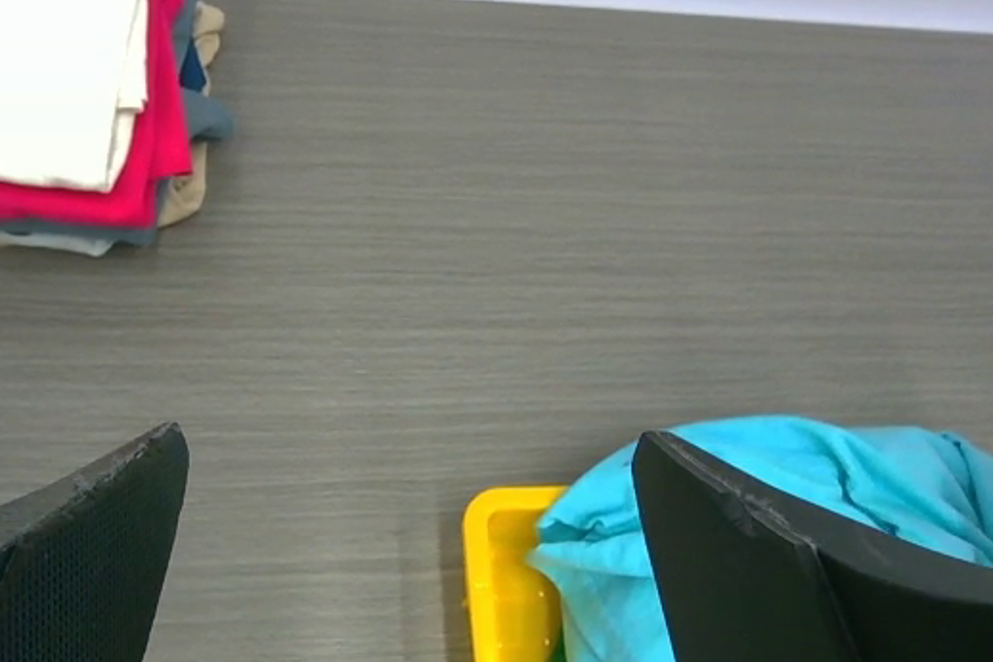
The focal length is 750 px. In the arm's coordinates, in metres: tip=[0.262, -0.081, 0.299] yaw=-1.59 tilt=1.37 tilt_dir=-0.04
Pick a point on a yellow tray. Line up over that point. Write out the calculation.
Yellow tray: pixel (511, 599)
Where the gripper would land: (373, 641)
Gap right in the picture ~ 0.076 m
Gap up in the picture ~ 0.022 m
Picture right, in the arm's axes = (cos(yaw), sin(yaw)) = (cos(-1.59), sin(-1.59)) = (-0.019, -1.000)
Picture up, in the arm's axes = (-sin(yaw), cos(yaw)) = (1.000, -0.019)
Move = gap right * picture right + gap up * picture up = 0.076 * (-0.019, -1.000) + 0.022 * (1.000, -0.019) = (0.021, -0.076) m
New position = tip + move = (0.262, -0.081) + (0.021, -0.076) = (0.283, -0.157) m
Distance to move = sqrt(0.021**2 + (-0.076)**2) = 0.079 m
Lined up before moving (within 0.02 m)? 0.079 >= 0.02, so no
